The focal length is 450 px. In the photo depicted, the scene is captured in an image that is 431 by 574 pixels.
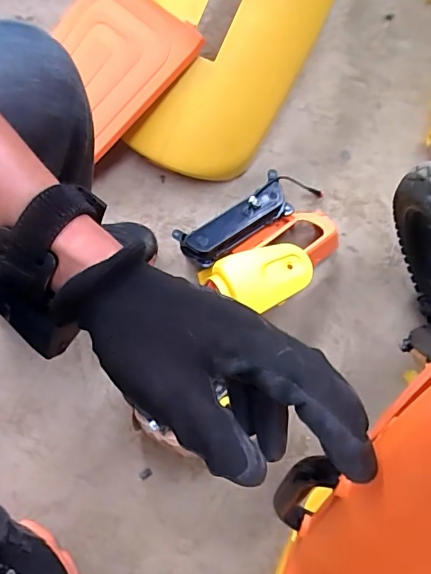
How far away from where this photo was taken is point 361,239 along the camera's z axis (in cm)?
78.0

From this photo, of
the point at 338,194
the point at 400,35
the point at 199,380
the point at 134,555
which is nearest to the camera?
the point at 199,380

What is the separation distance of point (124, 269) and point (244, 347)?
69 millimetres

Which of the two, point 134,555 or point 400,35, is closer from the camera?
point 134,555

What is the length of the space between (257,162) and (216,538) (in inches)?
23.31

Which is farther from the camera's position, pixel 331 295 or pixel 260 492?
pixel 331 295

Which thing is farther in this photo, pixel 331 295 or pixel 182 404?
pixel 331 295

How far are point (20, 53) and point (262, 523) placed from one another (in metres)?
0.640

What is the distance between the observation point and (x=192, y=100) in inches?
29.04

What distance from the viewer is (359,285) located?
2.498 ft

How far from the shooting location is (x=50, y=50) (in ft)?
0.952

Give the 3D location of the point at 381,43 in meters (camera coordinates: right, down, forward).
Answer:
(0.309, -0.459, 0.862)

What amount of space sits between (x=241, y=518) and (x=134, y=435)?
0.188 meters

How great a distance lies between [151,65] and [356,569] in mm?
703

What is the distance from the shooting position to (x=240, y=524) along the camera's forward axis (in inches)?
25.66

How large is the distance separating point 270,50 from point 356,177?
0.262m

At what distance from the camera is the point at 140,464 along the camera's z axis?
660 mm

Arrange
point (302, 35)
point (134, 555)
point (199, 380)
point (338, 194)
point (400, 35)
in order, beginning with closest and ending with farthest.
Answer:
point (199, 380), point (134, 555), point (302, 35), point (338, 194), point (400, 35)

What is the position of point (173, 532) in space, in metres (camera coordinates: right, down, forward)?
(-0.062, 0.346, 0.646)

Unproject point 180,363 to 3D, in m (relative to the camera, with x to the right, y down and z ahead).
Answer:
(-0.016, 0.034, 0.203)

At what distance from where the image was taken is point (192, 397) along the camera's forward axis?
20.5 cm

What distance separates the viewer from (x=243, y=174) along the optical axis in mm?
788

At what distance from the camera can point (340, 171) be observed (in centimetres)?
80.9
